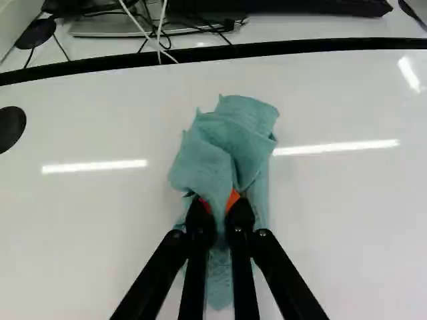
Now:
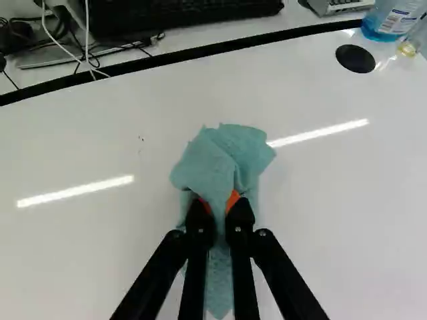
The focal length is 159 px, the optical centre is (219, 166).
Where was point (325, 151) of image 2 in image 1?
out of view
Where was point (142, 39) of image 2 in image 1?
[223, 22]
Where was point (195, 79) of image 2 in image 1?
[284, 80]
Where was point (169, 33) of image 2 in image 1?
[254, 19]
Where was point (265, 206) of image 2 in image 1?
[372, 260]
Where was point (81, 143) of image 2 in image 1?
[144, 139]
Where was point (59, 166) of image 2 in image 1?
[117, 165]
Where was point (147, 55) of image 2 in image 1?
[226, 42]
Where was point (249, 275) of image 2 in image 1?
on the gripper
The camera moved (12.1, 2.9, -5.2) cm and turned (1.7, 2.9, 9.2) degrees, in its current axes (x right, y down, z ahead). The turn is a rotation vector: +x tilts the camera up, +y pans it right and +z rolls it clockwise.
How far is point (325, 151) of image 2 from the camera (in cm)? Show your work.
Same point in image 1: out of view, so can't triangulate
Depth ~ 27.8 cm
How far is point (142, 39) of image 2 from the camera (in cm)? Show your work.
Same point in image 1: (223, 22)
Lens distortion: small
With the camera's turn undone = (223, 22) rotated by (-1.7, -2.9, -9.2) degrees = (193, 32)
Shift in x = 193 - 142 = 51 px
Pixels from centre = 193 - 219 = -26 px
Depth = (focal length * move right - pixels from centre * move ahead) / shift = (159 * 12.1 - (-26) * (-5.2)) / 51 = (1923.9 - 135.2) / 51 = 1788.7 / 51 = 35.1 cm
